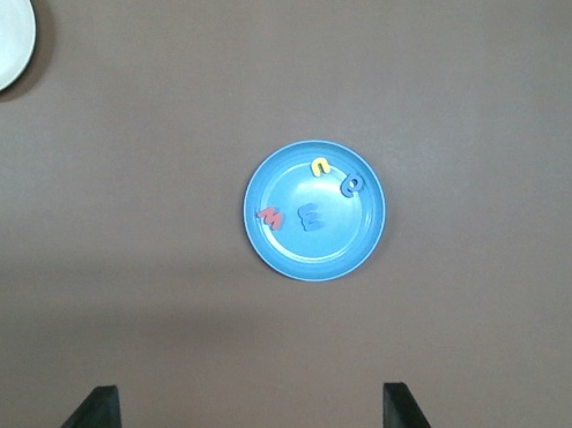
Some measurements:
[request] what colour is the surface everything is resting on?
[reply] brownish grey
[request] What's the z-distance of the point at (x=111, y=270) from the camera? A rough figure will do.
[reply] 66 centimetres
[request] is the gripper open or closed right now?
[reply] it's open, with its two tips spread well apart.
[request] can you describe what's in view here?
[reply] a round plate sits near the middle of a plain brownish-grey surface with four small foam-like letters on it. part of a white round item shows at the top left corner, and two dark gripper tips poke in at the bottom edge.
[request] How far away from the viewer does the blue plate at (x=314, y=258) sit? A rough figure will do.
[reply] 65 centimetres
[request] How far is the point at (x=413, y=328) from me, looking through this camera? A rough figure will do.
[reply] 66 centimetres
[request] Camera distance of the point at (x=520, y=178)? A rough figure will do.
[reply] 65 centimetres
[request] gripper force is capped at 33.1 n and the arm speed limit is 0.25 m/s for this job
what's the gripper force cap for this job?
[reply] 33.1 n
